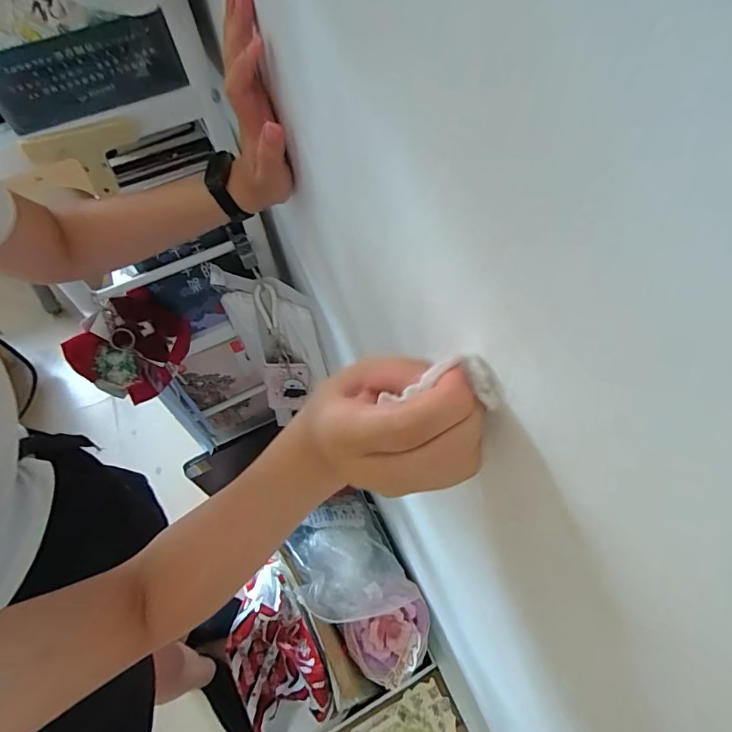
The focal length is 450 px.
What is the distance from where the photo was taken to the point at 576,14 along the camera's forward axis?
28.5 cm

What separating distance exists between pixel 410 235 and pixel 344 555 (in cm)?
55.1

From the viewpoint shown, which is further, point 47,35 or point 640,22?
point 47,35

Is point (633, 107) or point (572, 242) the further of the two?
point (572, 242)

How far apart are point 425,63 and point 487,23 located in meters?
0.07

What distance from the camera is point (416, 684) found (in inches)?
36.89

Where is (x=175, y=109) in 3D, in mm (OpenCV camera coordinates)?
(-196, -264, 459)

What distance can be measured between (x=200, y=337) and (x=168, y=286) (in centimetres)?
10.4

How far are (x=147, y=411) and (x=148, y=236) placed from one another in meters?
1.21

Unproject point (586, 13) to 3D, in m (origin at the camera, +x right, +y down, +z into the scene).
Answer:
(0.142, -0.227, 0.282)

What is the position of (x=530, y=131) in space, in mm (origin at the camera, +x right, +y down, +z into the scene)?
(149, -213, 402)

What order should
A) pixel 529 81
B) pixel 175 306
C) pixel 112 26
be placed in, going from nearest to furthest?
pixel 529 81 → pixel 112 26 → pixel 175 306

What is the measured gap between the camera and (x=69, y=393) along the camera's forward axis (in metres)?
1.49

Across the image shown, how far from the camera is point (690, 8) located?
0.27 m

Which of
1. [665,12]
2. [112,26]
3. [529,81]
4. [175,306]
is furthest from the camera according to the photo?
[175,306]

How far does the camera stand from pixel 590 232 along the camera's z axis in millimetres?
476

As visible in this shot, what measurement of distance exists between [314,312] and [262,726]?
67.8cm

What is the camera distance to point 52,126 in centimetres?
42.3

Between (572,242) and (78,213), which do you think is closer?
(78,213)

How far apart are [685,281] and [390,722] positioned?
0.95 m

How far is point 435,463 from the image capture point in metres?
0.18

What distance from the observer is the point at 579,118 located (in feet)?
1.24

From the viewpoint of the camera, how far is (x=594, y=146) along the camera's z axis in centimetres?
40.1
